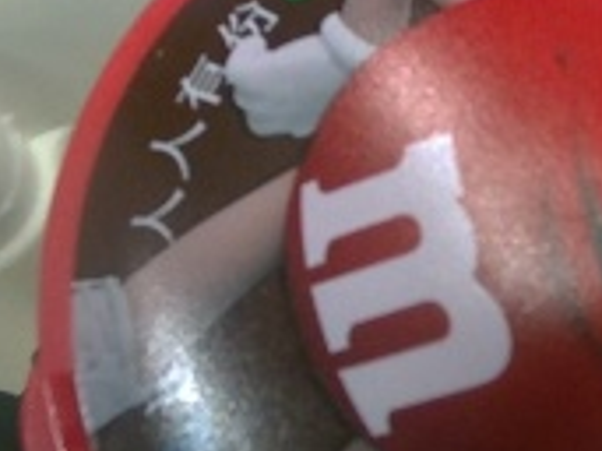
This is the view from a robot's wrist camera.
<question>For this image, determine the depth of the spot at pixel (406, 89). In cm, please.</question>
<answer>It's about 6.8 centimetres away.</answer>
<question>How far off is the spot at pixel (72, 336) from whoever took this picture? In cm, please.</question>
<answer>6.4 centimetres.</answer>
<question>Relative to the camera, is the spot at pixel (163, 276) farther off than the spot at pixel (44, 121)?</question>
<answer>No.</answer>
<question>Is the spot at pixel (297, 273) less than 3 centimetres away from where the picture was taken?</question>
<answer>No.</answer>
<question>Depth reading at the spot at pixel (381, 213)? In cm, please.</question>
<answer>6.4 centimetres.</answer>
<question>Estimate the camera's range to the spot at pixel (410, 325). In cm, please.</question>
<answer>Estimated at 6.1 centimetres.</answer>
